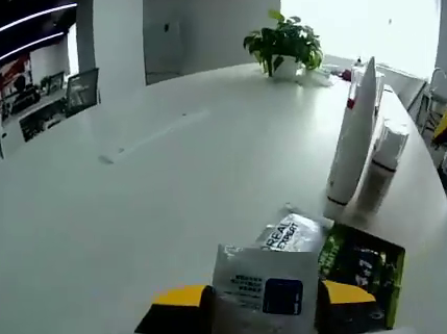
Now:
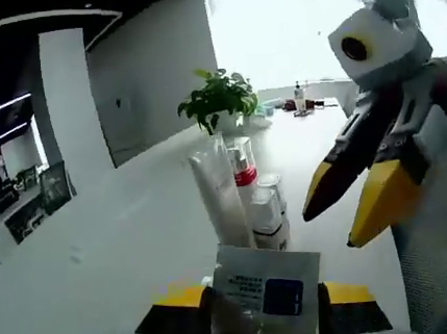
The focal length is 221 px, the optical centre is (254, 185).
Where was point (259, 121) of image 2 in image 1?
[321, 78]
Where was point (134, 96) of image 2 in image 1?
[186, 25]
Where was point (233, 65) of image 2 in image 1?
hidden
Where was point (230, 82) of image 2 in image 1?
[302, 32]
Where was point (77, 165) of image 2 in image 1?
[110, 78]
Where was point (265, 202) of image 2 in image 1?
[399, 134]
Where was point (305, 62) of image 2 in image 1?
[368, 43]
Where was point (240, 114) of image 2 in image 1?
[301, 66]
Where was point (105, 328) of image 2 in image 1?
[135, 244]
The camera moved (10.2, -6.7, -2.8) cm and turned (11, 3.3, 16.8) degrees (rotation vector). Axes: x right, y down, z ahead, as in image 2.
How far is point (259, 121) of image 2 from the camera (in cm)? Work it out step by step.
Same point in image 1: (321, 78)
Lens distortion: too large to triangulate
Estimated depth: about 107.4 cm
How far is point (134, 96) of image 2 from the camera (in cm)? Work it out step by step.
Same point in image 1: (186, 25)
Lens distortion: too large to triangulate
Estimated depth: about 269.1 cm
